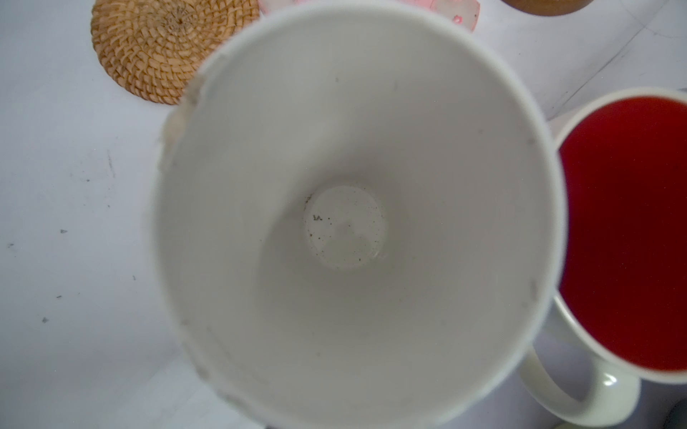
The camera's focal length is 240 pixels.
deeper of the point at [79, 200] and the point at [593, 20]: the point at [593, 20]
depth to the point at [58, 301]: 6 in
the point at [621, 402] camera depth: 3 in
